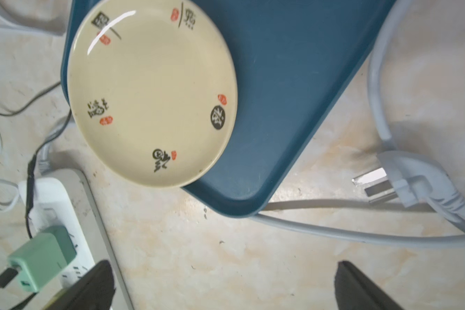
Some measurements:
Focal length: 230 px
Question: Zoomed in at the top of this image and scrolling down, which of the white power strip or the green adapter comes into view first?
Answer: the white power strip

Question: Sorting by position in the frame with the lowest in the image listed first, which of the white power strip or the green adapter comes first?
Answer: the green adapter

